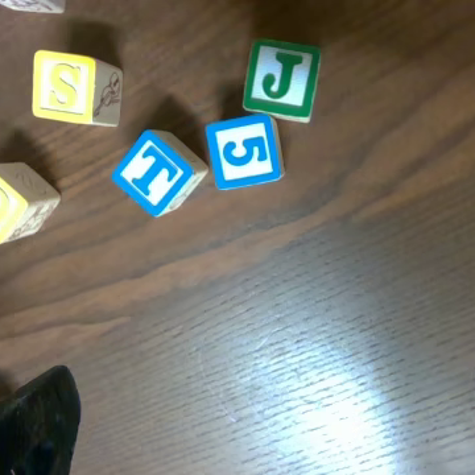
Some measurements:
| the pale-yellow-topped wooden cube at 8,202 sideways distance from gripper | 12.7 centimetres to the left |
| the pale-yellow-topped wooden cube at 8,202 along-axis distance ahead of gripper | 12.6 centimetres |
